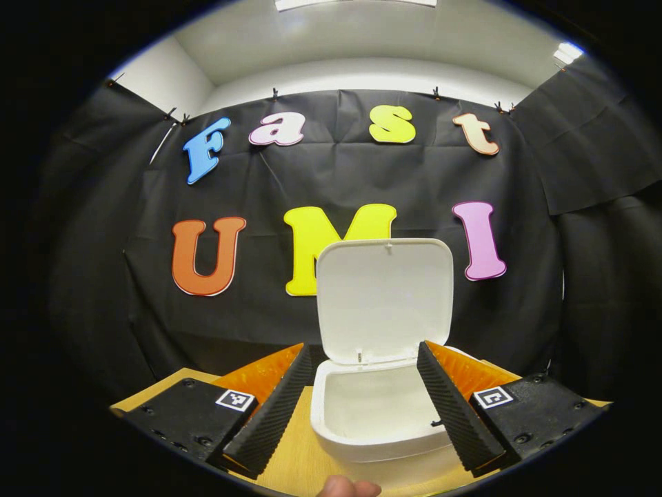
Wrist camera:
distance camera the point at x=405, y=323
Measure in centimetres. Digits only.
24.5
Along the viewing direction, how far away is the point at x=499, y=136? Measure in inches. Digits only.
24.6
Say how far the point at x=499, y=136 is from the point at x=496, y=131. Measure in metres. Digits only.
0.036
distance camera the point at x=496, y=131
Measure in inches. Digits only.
24.9
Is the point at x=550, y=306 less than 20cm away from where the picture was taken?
no
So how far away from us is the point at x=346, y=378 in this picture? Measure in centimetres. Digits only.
24.6
